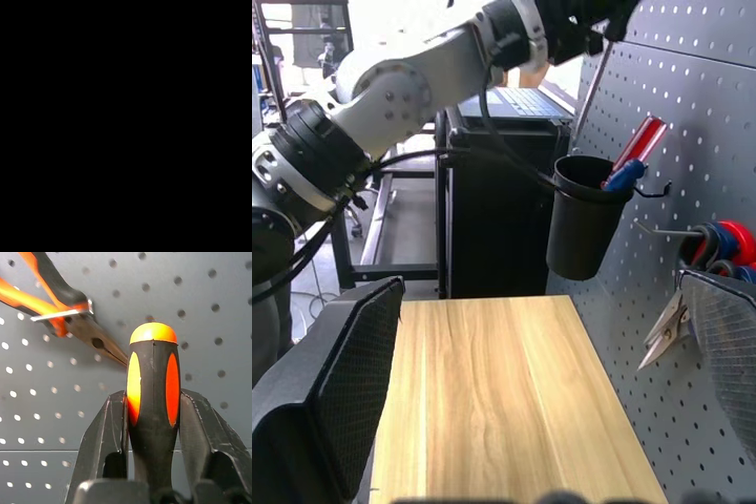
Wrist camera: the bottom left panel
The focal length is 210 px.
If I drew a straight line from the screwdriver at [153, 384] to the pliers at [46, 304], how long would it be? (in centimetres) Approximately 9.8 centimetres.
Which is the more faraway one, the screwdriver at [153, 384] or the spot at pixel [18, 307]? The spot at pixel [18, 307].
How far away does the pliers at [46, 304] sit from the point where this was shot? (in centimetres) Approximately 14.0 centimetres.
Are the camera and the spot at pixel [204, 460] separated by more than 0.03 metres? Yes.
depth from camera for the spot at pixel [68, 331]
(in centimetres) Approximately 15.2 centimetres.
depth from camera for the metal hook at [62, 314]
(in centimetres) Approximately 13.6 centimetres.
